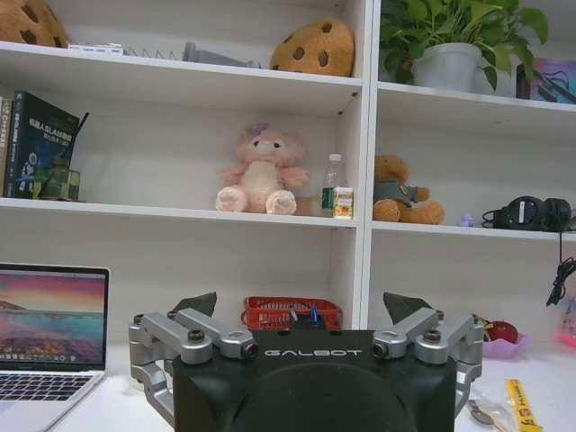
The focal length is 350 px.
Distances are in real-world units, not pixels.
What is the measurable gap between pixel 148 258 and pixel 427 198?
2.696 feet

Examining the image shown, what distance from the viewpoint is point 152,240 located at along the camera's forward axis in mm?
1014

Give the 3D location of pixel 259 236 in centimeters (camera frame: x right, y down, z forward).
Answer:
(-7.2, 5.4, 104.9)

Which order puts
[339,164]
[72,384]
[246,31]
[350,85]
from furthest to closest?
[246,31] > [339,164] > [350,85] > [72,384]

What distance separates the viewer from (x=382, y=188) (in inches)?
38.68

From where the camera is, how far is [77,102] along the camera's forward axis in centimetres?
100.7

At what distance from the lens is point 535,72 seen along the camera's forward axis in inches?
39.54

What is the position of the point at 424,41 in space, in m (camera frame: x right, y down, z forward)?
(0.360, -0.453, 0.896)

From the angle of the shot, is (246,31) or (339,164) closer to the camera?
(339,164)

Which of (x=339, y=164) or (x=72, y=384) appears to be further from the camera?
(x=339, y=164)

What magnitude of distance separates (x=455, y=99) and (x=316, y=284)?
24.96 inches

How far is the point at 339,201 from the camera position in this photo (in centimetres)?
87.3

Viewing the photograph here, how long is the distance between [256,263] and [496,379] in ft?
2.173

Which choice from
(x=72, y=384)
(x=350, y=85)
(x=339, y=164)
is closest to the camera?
(x=72, y=384)

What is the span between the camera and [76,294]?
2.198 feet

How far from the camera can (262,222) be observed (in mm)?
867

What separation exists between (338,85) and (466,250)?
26.70 inches

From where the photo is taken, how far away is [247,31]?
1.070 metres

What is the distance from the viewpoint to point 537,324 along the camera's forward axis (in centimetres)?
113.9

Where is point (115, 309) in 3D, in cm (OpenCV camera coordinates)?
(-47.5, 25.7, 98.8)

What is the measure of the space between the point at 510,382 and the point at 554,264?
1.944 feet

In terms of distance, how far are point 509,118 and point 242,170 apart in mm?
780

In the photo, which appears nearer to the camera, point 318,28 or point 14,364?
point 14,364
